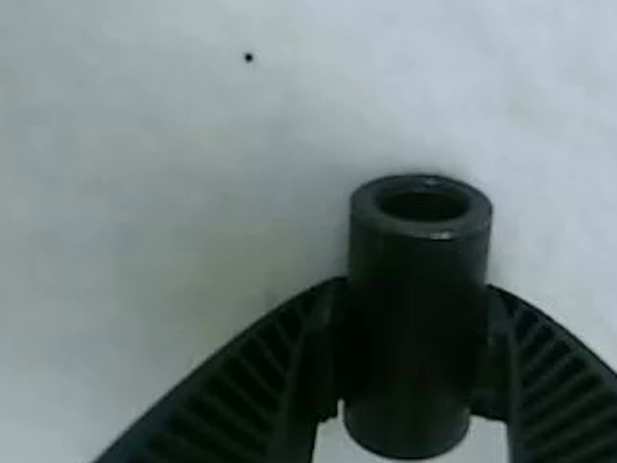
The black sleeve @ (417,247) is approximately 21 mm in width.
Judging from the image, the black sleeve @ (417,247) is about 46 mm long.
